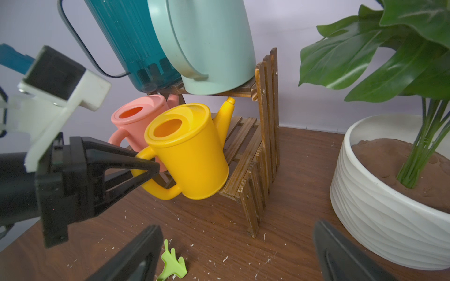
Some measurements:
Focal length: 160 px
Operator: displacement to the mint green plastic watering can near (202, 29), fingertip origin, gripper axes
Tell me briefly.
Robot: I'd say 35 millimetres to the left, 115 millimetres up and 163 millimetres forward.
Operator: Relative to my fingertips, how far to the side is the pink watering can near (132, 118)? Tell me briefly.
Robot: Close to 170 millimetres to the left.
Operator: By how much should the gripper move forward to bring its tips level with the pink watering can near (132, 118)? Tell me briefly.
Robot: Around 192 millimetres to go.
